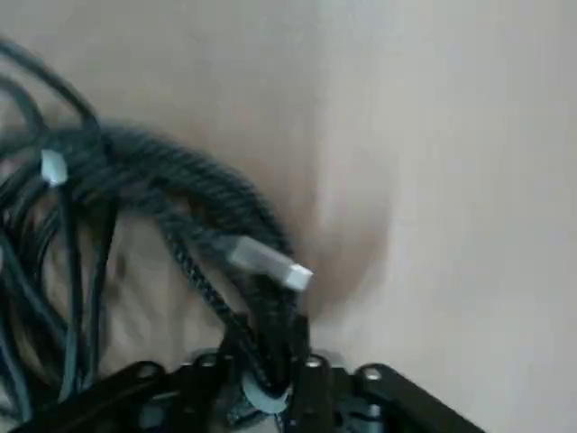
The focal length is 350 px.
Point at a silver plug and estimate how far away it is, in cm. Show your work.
Location: (270, 262)
Edges: (233, 247), (308, 284)
Span in the image = √((308 - 233)² + (284 - 247)²) = 84 px
True span ≈ 2.8 cm
Distance from the camera = focal length · true span / span in the image = 350 · 2.8 / 84 = 11.7 cm
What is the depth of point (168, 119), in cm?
13.3
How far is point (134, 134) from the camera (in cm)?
12.3
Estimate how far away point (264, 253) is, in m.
0.12
